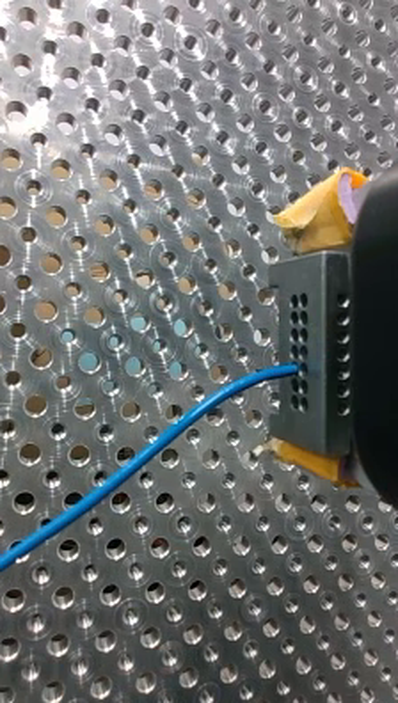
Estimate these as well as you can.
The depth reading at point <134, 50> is 23.7 cm.
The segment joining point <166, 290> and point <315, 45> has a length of 14.7 cm.
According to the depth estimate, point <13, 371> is 22.5 cm from the camera.
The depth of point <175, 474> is 24.6 cm.
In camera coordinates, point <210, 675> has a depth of 25.3 cm.
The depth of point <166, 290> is 24.3 cm.
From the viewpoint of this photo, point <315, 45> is 26.5 cm away.
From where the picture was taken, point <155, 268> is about 24.1 cm away.
